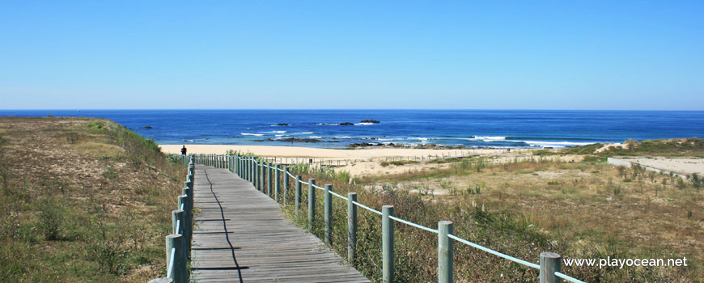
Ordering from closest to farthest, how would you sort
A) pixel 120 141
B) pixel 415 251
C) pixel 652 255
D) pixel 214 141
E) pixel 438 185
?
pixel 415 251
pixel 652 255
pixel 438 185
pixel 120 141
pixel 214 141

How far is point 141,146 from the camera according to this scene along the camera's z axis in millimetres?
26266

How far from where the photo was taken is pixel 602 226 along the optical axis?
11156 millimetres

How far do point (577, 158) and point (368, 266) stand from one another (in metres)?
28.3

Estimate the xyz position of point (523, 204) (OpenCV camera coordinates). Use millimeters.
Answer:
(4992, 1829, 14562)

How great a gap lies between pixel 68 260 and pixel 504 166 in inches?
855

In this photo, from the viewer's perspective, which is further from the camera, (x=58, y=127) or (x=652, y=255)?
(x=58, y=127)

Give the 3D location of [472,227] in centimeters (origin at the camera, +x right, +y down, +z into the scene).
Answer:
(178, 126, 733)

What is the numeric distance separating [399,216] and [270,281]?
3935 mm

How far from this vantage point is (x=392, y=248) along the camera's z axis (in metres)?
5.70

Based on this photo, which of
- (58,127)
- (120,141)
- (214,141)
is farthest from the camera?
(214,141)

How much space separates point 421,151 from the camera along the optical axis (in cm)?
6275

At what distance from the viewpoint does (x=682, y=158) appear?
28906 mm

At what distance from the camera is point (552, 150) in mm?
41500

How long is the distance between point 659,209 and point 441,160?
24.7m

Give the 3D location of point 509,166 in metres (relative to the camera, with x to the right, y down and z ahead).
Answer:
(8.13, 1.27, 25.78)

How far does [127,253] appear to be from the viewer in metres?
7.64

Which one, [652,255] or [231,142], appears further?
[231,142]

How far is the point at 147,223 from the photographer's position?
34.3 feet

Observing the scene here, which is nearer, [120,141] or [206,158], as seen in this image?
[120,141]

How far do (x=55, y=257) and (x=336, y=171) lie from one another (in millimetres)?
26065

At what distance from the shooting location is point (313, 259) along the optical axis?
690cm

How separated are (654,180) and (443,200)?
29.5ft
